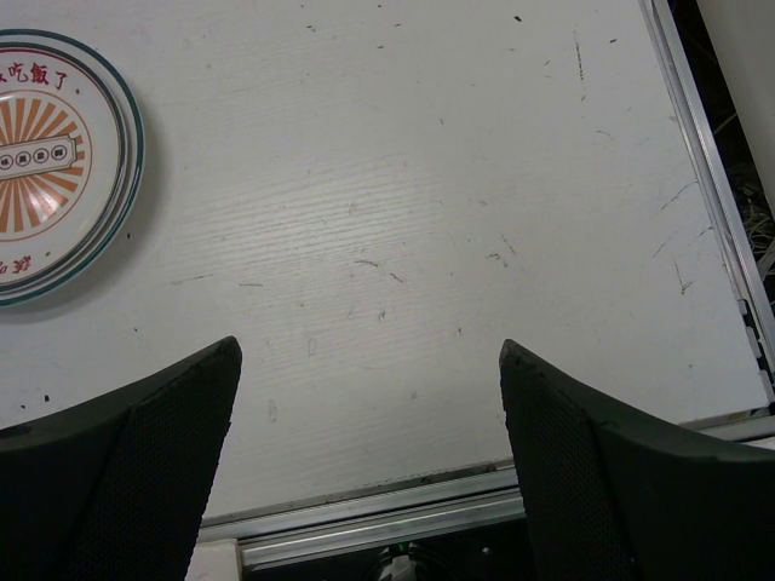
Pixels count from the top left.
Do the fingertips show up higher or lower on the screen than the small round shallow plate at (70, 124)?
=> lower
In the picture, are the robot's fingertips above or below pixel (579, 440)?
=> above
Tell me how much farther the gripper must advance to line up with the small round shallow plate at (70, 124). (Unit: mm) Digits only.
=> 219
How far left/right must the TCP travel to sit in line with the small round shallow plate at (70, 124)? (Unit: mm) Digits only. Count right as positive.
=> -217
